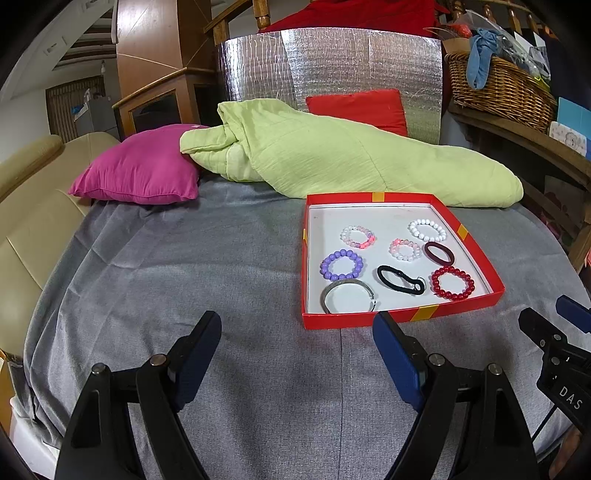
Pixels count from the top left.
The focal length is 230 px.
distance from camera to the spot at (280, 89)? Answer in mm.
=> 821 mm
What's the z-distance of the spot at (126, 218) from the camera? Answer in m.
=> 0.466 m
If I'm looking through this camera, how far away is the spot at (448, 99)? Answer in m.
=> 0.672 m
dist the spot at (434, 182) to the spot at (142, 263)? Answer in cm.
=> 61.9 cm
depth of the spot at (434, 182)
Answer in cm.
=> 40.0 cm
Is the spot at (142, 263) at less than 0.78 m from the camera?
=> Yes
